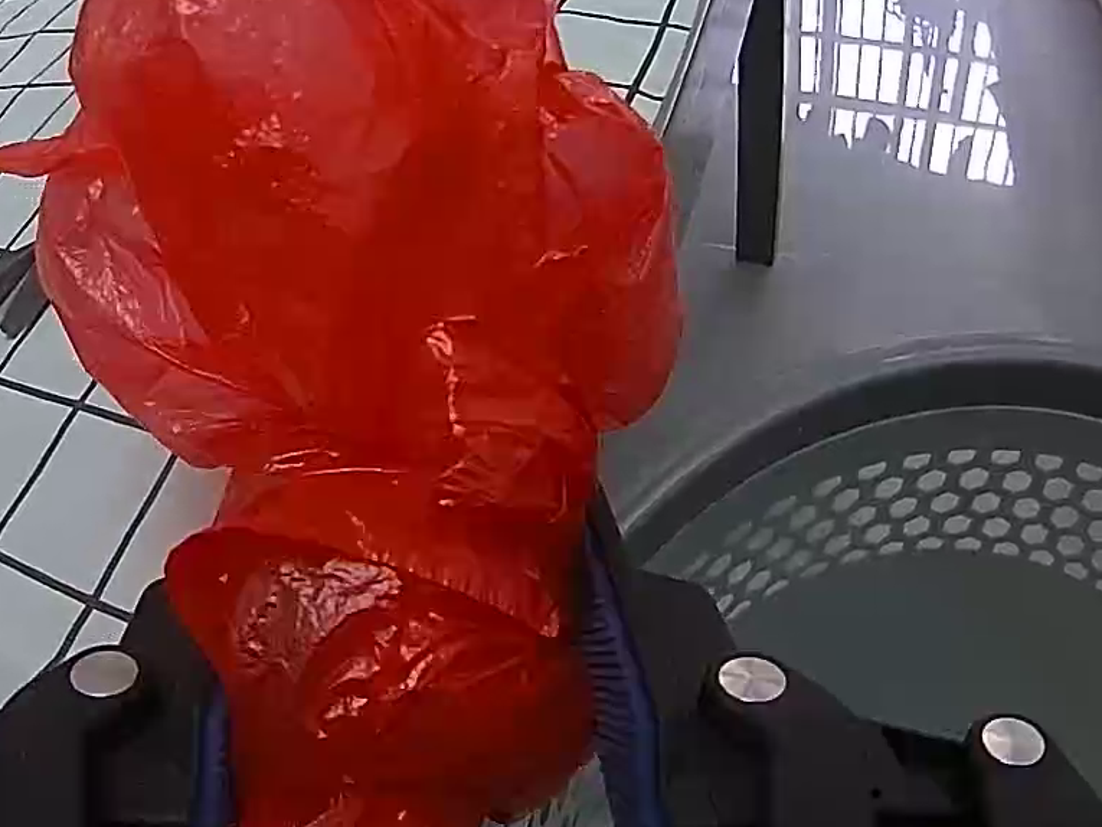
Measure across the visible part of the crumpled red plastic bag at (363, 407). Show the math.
Actual size: about 6.6 cm
Edge pixels: (178, 457), (682, 321)
Apparent size = sqrt((682 - 178)^2 + (457 - 321)^2) = 522 px
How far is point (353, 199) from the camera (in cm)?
9.7
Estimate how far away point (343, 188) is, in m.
0.10
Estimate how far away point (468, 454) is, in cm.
9.5
